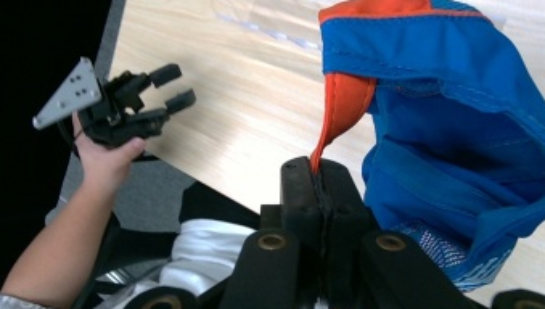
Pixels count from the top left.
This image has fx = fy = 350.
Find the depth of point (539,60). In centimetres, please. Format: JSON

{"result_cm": 32.4}

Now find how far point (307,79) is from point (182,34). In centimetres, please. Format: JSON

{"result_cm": 21.8}

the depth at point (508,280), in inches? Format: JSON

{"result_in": 13.4}

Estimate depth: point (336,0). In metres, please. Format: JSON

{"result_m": 0.411}

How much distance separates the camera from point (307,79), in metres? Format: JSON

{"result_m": 0.436}

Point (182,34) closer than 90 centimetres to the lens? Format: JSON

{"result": true}

